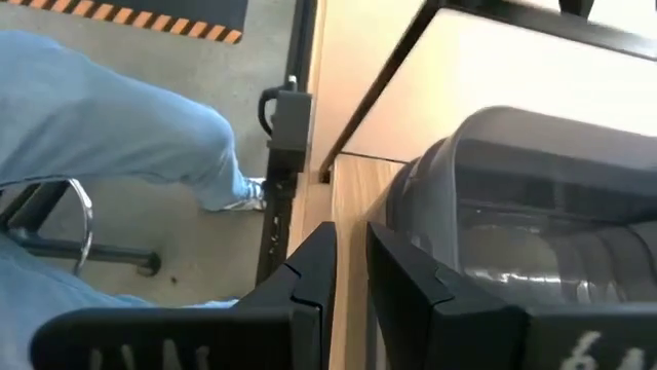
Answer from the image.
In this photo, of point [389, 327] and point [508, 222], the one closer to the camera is point [389, 327].
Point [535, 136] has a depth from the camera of 14.1 cm.
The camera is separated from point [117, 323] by 3.3 cm.
